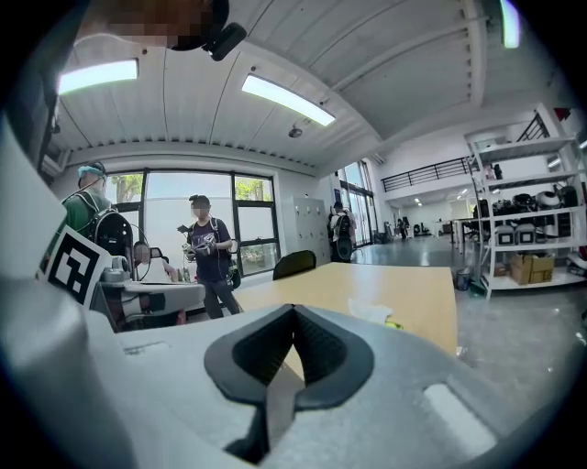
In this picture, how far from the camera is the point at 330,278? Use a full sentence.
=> The estimated depth of the point at 330,278 from the camera is 0.90 m.
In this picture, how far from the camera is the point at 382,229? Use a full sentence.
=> The estimated depth of the point at 382,229 from the camera is 4.29 m.
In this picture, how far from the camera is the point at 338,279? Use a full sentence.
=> The estimated depth of the point at 338,279 from the camera is 0.86 m.
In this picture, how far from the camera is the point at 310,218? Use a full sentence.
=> The estimated depth of the point at 310,218 from the camera is 2.72 m.
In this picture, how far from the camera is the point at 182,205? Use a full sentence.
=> The estimated depth of the point at 182,205 from the camera is 2.02 m.
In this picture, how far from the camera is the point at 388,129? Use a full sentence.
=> The estimated depth of the point at 388,129 from the camera is 1.89 m.
